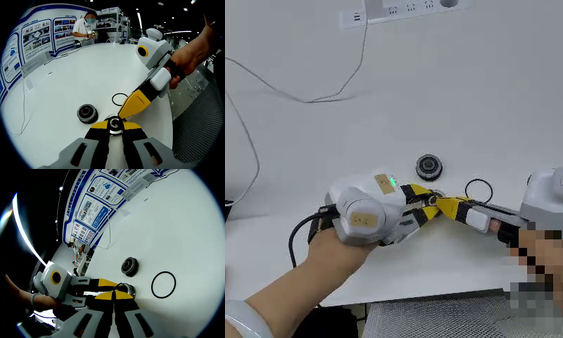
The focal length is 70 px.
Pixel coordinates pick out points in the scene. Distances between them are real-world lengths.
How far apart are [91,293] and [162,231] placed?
0.37m

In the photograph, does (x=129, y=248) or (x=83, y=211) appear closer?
(x=129, y=248)

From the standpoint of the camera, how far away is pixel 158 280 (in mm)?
102

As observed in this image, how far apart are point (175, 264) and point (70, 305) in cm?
20.7

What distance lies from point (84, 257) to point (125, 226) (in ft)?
6.47

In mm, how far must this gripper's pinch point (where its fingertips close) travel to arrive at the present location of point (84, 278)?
83

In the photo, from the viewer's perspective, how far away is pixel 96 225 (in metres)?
2.57

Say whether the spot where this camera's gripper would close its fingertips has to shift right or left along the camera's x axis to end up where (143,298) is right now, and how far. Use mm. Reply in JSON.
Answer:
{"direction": "right", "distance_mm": 47}

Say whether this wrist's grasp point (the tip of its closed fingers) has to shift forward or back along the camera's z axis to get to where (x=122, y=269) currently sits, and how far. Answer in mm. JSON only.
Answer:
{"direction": "forward", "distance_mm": 47}

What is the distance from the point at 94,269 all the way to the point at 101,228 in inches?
98.71

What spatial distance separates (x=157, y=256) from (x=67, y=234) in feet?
13.88

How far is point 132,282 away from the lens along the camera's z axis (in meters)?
0.15

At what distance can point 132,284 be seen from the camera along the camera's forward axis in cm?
14.6

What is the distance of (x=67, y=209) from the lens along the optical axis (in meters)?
2.09

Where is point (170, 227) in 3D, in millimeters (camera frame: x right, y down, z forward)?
(126, -64, 122)

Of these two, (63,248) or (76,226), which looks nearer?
(76,226)

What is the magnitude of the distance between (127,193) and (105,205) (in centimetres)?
143.5

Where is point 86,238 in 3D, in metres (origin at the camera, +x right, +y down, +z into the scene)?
(-1.325, -0.819, 3.301)

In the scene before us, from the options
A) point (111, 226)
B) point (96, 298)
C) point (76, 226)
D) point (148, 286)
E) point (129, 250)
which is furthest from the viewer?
point (76, 226)

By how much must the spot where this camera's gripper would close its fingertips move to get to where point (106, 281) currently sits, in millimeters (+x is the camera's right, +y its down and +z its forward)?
(-19, -10, 22)

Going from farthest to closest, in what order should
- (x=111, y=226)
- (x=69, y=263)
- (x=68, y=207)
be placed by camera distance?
1. (x=69, y=263)
2. (x=68, y=207)
3. (x=111, y=226)

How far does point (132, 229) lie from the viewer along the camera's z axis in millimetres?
280

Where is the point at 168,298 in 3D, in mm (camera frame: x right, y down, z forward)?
(77, 60, 71)

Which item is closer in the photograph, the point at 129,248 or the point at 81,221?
the point at 129,248

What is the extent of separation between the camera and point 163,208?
16.2cm

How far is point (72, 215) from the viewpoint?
2.32 m

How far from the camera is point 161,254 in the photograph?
121mm
